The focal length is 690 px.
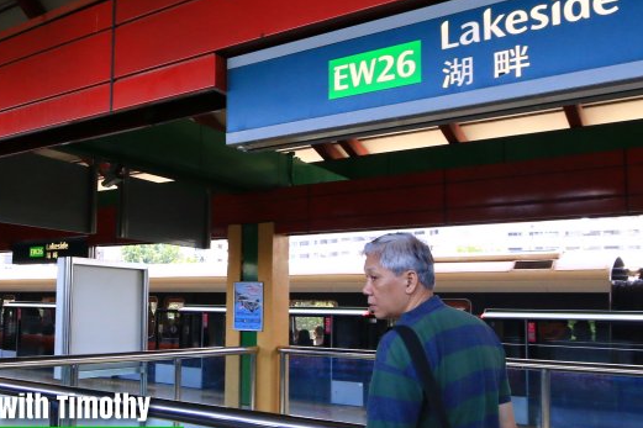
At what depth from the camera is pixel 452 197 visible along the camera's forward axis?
8.11 metres

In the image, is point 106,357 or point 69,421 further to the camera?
point 106,357

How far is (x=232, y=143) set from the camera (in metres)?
3.23

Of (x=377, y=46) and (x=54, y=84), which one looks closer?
(x=377, y=46)

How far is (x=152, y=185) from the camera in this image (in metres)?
8.16

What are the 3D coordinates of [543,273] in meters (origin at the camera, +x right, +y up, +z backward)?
(3.82, -1.10, -13.60)

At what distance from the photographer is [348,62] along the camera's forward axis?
116 inches

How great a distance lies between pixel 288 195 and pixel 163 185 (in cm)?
164

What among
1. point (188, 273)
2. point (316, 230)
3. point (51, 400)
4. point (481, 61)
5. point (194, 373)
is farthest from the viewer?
point (188, 273)

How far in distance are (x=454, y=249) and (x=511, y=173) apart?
13.0 m

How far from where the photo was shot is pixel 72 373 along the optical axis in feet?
18.8

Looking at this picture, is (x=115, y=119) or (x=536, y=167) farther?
(x=536, y=167)

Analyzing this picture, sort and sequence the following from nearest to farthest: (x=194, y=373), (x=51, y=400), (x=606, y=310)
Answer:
(x=51, y=400) < (x=194, y=373) < (x=606, y=310)

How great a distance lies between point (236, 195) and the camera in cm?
924

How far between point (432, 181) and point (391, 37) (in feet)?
17.9

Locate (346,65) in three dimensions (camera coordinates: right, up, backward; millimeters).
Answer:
(76, 602, -2950)

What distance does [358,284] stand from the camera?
1418cm

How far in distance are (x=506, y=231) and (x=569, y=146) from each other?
16.1 m

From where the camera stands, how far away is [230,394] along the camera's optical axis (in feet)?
27.7

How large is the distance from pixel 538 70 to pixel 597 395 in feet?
16.6

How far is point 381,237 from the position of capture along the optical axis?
221 cm

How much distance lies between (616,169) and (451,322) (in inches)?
234

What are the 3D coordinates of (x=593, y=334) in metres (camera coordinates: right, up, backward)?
(4.27, -2.01, -12.51)
